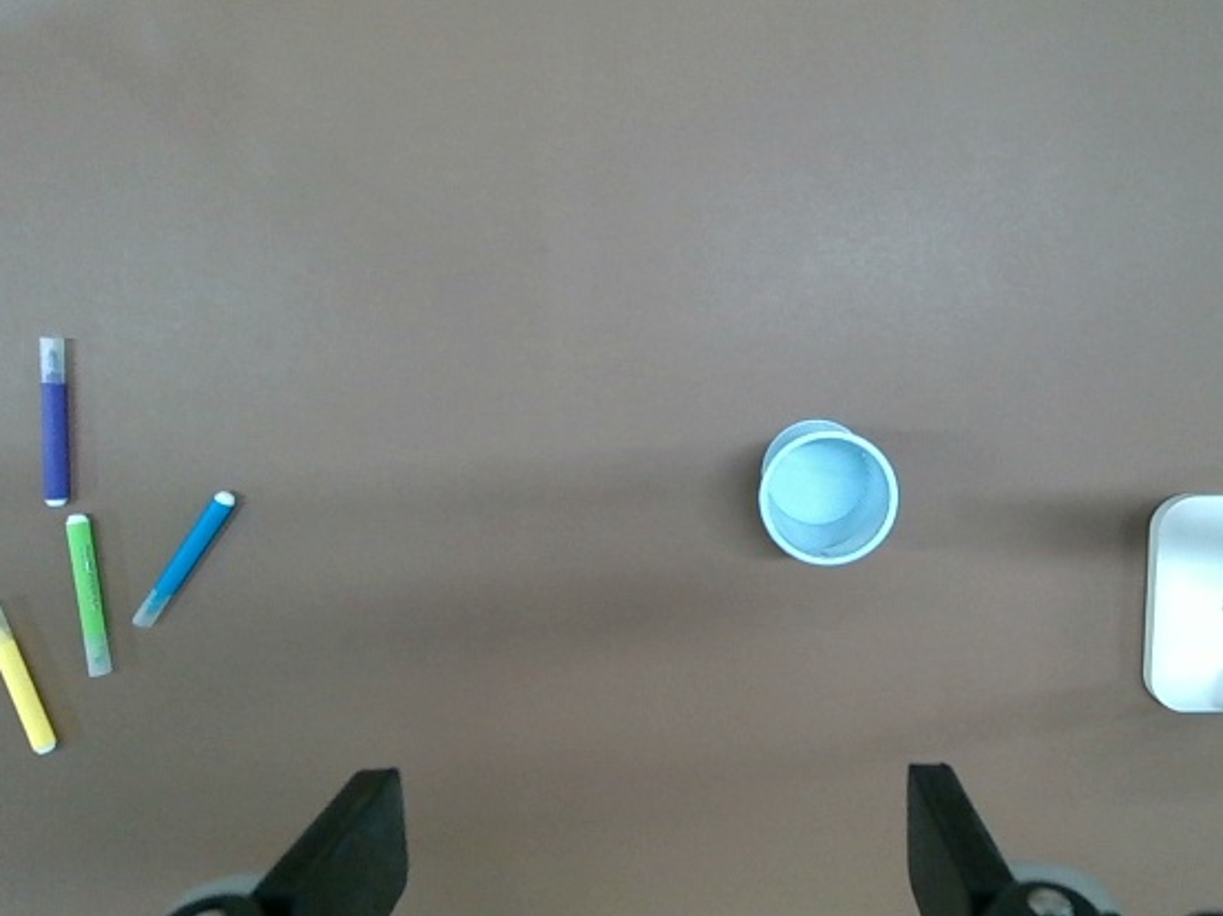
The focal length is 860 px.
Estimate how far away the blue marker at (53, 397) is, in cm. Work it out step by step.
Actual size ≈ 13.2 cm
Edges: (52, 337), (57, 505)
Apparent size = √((57 − 52)² + (505 − 337)²) = 168 px
Distance = focal length × actual size / apparent size = 860 × 13.2 / 168 = 67.6 cm
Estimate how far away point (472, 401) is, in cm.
65.7
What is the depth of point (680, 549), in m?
0.665
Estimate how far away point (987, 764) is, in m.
0.675
